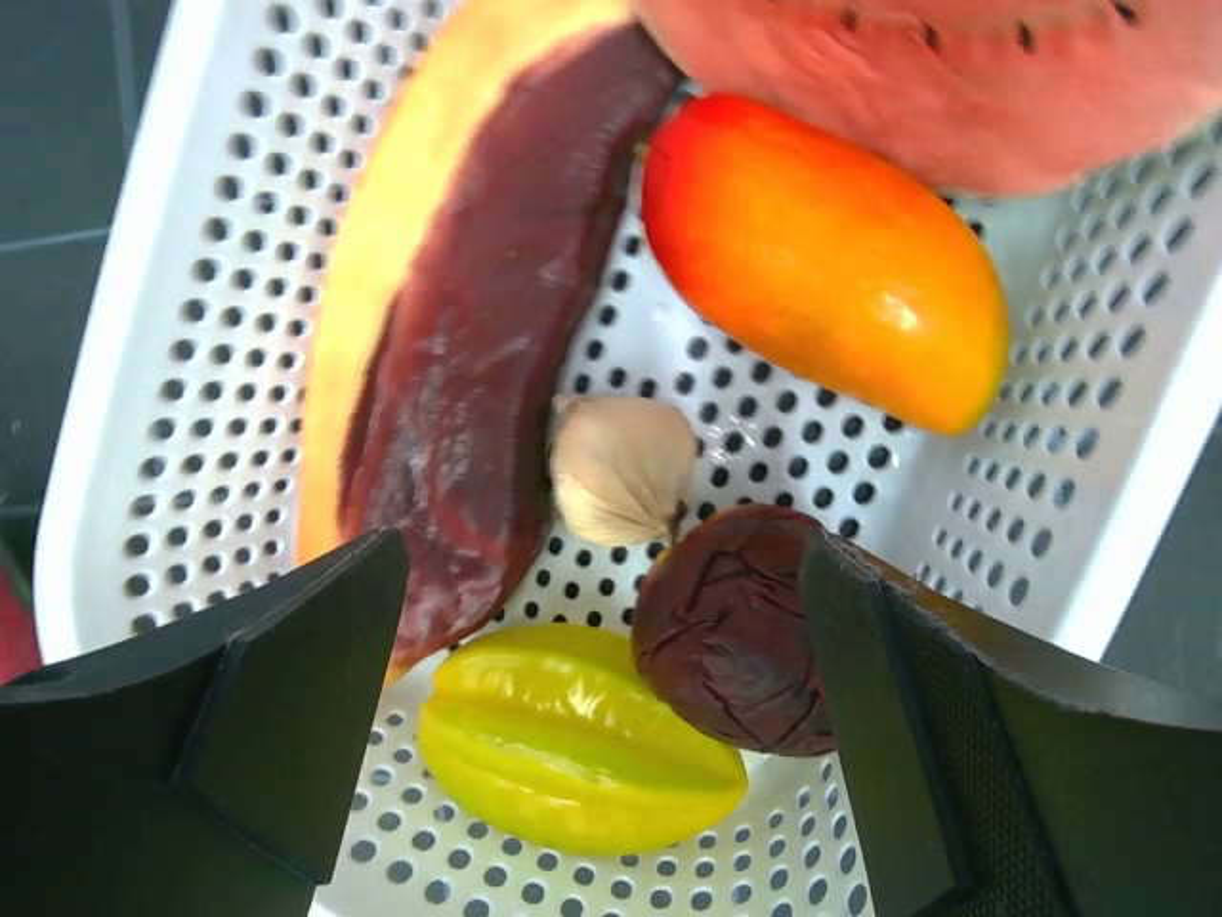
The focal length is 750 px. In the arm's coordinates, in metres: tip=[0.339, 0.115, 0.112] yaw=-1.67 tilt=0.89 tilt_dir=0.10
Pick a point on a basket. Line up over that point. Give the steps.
Basket: pixel (1028, 516)
Spot straight below the gripper: (654, 521)
Gap right in the image ≈ 0.090 m
Gap up in the image ≈ 0.004 m
Image right, in the arm's axes = (cos(yaw), sin(yaw)) = (cos(-1.67), sin(-1.67)) = (-0.099, -0.995)
Image up, in the arm's axes = (-sin(yaw), cos(yaw)) = (0.995, -0.099)
Move = gap right × image right + gap up × image up = 0.090 × (-0.099, -0.995) + 0.004 × (0.995, -0.099) = (-0.005, -0.090) m
Goal = tip + move = (0.339, 0.115) + (-0.005, -0.090) = (0.334, 0.025) m
Distance to move = √((-0.005)² + (-0.090)²) = 0.090 m
Lined up before moving (within 0.02 m)? 0.090 ≥ 0.02, so no
